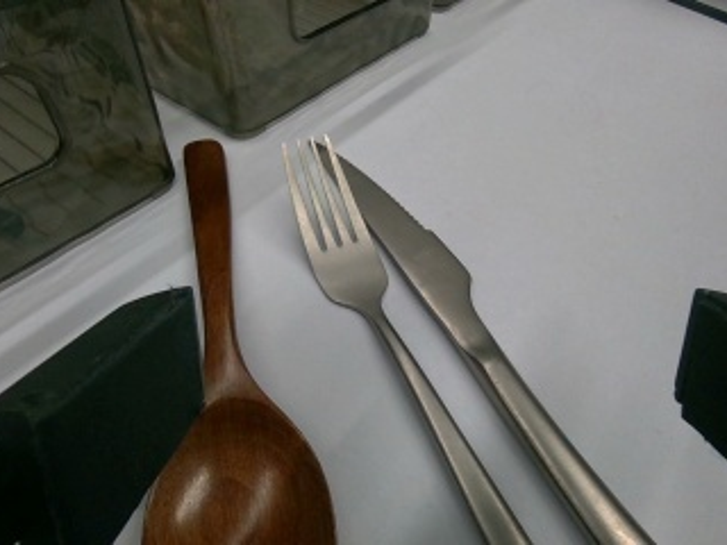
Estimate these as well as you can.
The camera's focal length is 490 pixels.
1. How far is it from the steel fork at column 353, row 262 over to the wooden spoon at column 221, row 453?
7.9 cm
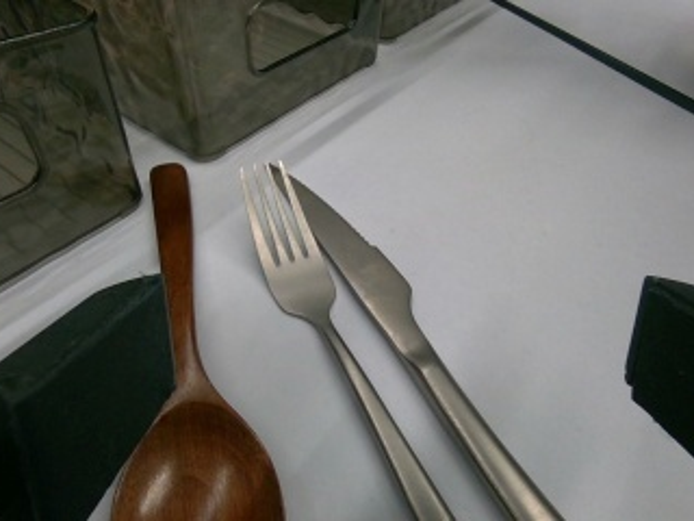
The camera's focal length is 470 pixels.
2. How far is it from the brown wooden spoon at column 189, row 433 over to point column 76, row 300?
7.6 cm
